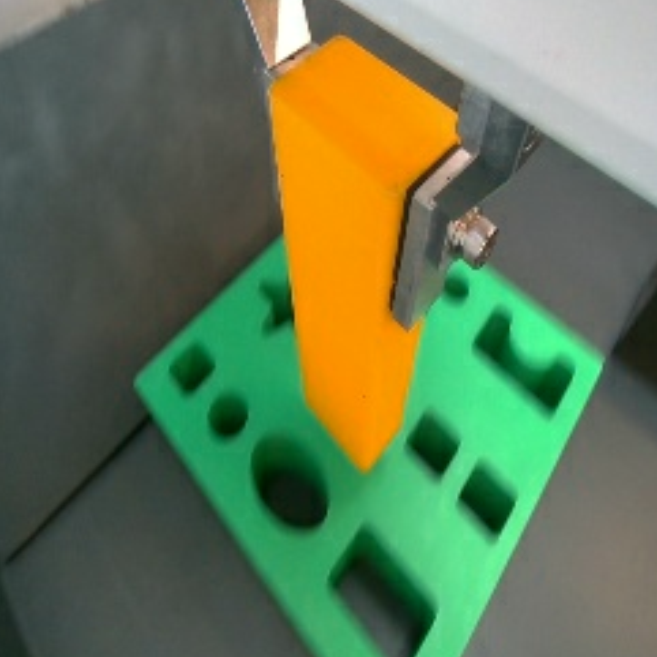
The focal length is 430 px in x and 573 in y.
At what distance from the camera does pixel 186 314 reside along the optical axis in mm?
343

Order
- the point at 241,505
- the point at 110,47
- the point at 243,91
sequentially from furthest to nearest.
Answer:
the point at 243,91 → the point at 110,47 → the point at 241,505

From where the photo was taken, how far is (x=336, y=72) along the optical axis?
130 mm

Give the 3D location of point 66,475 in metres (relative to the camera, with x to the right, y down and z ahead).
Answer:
(-0.185, 0.078, 0.298)

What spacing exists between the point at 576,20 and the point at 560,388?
0.284 meters

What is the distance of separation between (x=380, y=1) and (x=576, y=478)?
1.031 feet

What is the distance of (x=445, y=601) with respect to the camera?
0.752 feet

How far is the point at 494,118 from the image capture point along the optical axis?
0.317ft

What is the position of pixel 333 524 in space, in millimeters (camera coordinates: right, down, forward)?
(3, 85, 247)

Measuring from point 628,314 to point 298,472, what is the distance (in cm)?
30.5

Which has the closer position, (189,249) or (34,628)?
(34,628)

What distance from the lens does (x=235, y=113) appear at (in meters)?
0.357

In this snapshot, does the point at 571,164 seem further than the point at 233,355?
Yes

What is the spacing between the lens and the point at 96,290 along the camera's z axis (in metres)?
0.305

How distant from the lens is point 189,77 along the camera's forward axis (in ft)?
1.099

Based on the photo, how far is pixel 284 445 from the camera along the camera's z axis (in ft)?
0.929

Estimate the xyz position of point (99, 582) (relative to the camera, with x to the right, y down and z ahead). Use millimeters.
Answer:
(-152, 126, 280)

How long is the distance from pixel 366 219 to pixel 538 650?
0.251 m

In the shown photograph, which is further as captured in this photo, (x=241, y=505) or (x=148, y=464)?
(x=148, y=464)

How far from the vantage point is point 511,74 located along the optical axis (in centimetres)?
6.8

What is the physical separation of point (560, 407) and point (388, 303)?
0.641 feet

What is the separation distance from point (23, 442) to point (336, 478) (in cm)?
21.2

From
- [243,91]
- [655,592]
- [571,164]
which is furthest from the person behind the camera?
[571,164]
